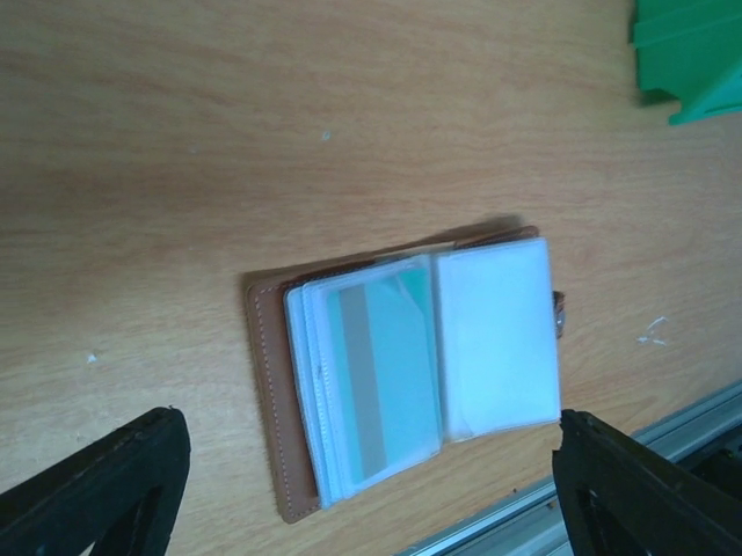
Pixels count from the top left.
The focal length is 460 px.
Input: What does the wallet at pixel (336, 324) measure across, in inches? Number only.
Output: 3.9
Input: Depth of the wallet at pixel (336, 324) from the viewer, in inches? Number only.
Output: 7.0
